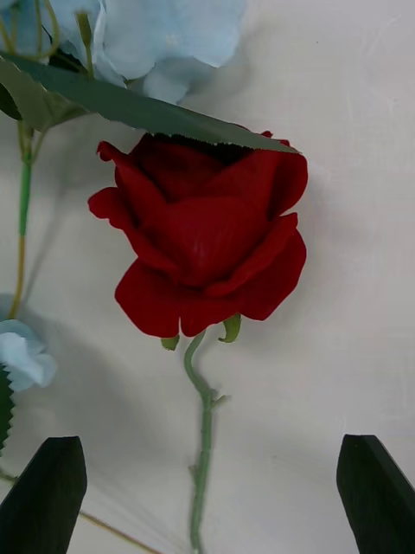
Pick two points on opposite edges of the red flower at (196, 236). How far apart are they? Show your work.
Physical size: about 6.4 cm
Opposite edges: (126, 235), (301, 239)
Size in the image = sqrt((301 - 126)^2 + (239 - 235)^2) = 175 px
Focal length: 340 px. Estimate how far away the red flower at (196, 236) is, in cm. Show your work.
Distance from the camera = focal length * physical size / size in the image = 340 * 6.4 / 175 = 12.4 cm
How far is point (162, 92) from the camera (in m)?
0.147
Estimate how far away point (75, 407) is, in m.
0.223
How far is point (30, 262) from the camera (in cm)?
20.5
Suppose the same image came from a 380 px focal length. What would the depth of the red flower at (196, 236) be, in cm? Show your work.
Distance from the camera = focal length * physical size / size in the image = 380 * 6.4 / 175 = 13.9 cm
